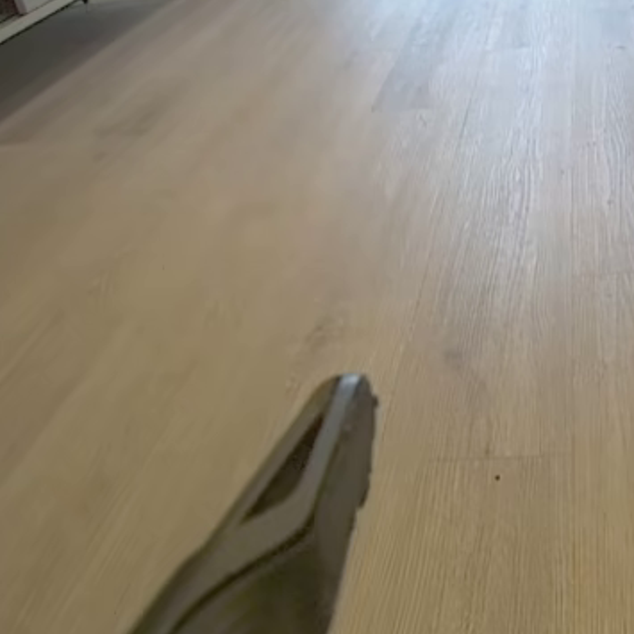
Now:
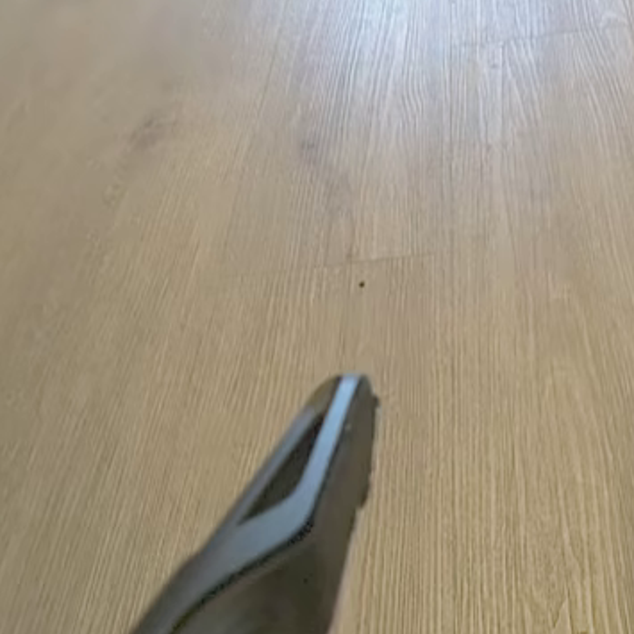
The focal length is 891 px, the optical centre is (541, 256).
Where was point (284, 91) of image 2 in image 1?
[433, 308]
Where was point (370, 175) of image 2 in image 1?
[506, 387]
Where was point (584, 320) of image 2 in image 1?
out of view
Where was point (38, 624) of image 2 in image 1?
out of view
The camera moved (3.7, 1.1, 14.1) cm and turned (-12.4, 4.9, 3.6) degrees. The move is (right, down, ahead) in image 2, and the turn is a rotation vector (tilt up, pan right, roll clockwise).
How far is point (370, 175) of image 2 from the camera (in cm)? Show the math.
Same point in image 1: (506, 387)
Lens distortion: small
Without the rotation = (506, 387) rotated by (12.4, -4.9, -3.6) degrees = (432, 198)
Disparity in x = 432 - 370 = 62 px
Pixels from centre = 432 - 541 = -109 px
Depth = (focal length * move right - pixels from centre * move ahead) / disparity = (891 * 3.7 - (-109) * 14.1) / 62 = (3296.7 - (-1536.9)) / 62 = 4833.6 / 62 = 78.0 cm
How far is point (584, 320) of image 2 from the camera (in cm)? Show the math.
Same point in image 1: out of view, so can't triangulate
Estimated depth ~ 62.0 cm
